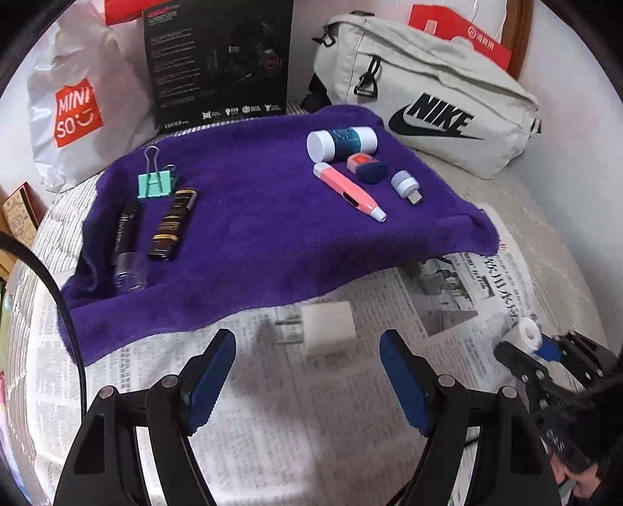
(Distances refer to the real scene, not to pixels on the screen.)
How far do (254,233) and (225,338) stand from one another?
99 mm

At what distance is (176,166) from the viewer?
22.6cm

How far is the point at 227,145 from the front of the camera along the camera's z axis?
23.9cm

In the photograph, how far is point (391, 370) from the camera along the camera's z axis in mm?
93

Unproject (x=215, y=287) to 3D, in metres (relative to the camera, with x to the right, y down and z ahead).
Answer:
(-0.051, 0.009, 0.124)

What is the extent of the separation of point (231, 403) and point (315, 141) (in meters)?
0.24

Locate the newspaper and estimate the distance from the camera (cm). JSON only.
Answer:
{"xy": [273, 389], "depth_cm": 12.8}

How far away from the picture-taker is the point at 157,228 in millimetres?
180

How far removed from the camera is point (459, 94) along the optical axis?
0.685 feet

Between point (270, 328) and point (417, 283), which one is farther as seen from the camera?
point (417, 283)

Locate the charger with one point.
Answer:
(329, 327)

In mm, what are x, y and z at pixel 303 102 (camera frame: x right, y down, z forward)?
(-8, -301, 351)

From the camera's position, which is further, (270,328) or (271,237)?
(271,237)

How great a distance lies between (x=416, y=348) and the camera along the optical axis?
14.6cm

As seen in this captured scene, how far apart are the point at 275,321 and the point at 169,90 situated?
0.36 m

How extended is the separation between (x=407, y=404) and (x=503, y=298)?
18.0 cm

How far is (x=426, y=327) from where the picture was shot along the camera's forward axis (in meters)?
0.15

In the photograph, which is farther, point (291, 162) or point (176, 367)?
point (291, 162)

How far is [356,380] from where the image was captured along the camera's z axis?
0.13 metres
